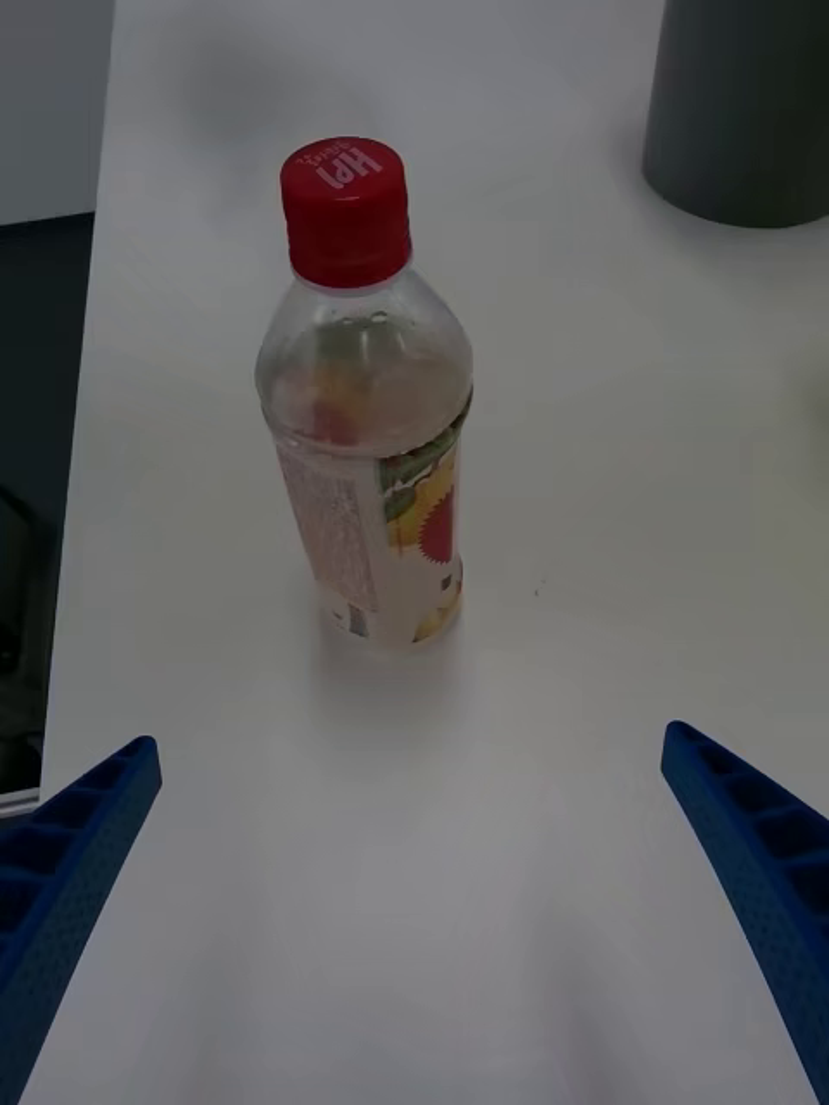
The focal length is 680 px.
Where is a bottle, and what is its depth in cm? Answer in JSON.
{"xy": [363, 392], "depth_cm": 18.3}
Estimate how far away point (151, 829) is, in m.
0.27
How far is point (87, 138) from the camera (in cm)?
155.3
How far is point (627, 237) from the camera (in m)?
0.48
